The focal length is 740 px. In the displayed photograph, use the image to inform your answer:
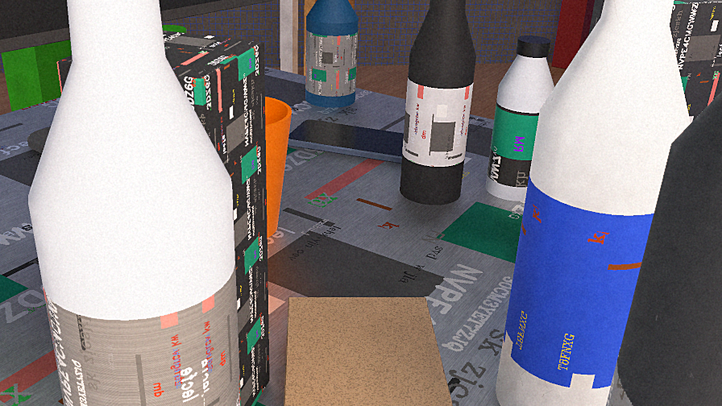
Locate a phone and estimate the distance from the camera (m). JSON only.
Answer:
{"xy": [348, 140], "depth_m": 0.818}

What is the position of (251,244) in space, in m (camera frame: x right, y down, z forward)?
(-0.059, 0.022, 0.398)

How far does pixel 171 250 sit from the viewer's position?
0.27 metres

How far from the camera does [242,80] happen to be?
1.158 ft

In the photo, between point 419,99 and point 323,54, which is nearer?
point 419,99

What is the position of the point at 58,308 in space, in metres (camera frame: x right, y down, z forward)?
(-0.114, 0.040, 0.278)

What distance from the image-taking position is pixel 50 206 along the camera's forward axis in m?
0.26

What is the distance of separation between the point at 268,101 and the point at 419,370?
0.29 m

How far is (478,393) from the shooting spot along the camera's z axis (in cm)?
46.6

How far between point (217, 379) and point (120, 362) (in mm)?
44

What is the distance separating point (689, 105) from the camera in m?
0.64

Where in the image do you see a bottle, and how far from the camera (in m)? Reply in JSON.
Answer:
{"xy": [518, 118], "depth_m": 0.682}

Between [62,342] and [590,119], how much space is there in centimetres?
25.4

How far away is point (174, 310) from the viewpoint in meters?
0.28

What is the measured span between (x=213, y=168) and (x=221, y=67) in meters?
0.07

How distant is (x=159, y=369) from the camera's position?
0.28 meters

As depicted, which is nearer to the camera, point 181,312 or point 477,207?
point 181,312

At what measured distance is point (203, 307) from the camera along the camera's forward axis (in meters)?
0.28

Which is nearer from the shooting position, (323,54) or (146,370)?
(146,370)
